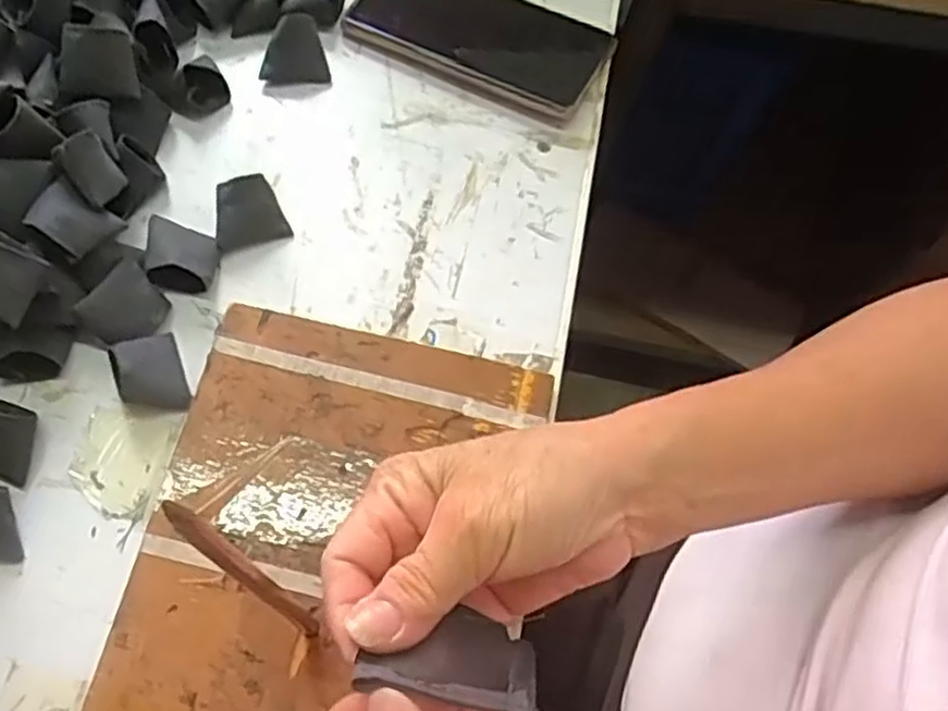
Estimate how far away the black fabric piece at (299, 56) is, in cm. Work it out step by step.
Edge pixels: (295, 13), (295, 89)
Real span ≈ 4.7 cm
Span in the image = 89 − 13 = 76 px
Focal length ≈ 780 px
Distance = focal length × real span ÷ span in the image = 780 × 4.7 ÷ 76 = 48.2 cm
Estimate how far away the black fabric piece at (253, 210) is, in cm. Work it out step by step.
Edge pixels: (216, 246), (291, 226)
Real span ≈ 4.4 cm
Span in the image = √((291 − 216)² + (246 − 226)²) = 78 px
Distance = focal length × real span ÷ span in the image = 780 × 4.4 ÷ 78 = 44.0 cm
